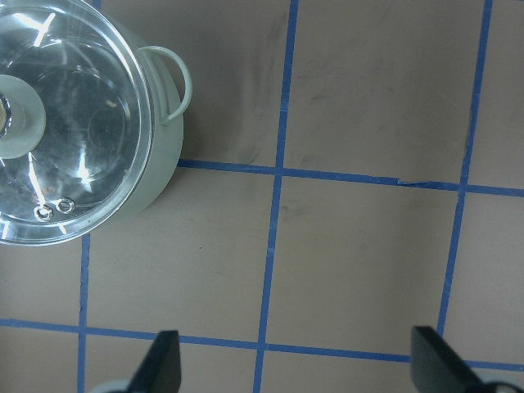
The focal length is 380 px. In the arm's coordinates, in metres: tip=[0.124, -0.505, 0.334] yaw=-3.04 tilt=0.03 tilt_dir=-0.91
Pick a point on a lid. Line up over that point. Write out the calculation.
Lid: pixel (83, 156)
Going straight down, the gripper lands at: (278, 224)
Gap right in the picture ≈ -0.210 m
Gap up in the picture ≈ 0.088 m
Picture right, in the arm's axes = (cos(yaw), sin(yaw)) = (cos(-3.04), sin(-3.04)) = (-0.995, -0.101)
Picture up, in the arm's axes = (-sin(yaw), cos(yaw)) = (0.101, -0.995)
Move = gap right × picture right + gap up × picture up = -0.210 × (-0.995, -0.101) + 0.088 × (0.101, -0.995) = (0.218, -0.066) m
Target = tip + move = (0.124, -0.505) + (0.218, -0.066) = (0.342, -0.571) m
Distance to move = √(0.218² + (-0.066)²) = 0.228 m
Lined up already (within 0.02 m)? 0.228 ≥ 0.02, so no
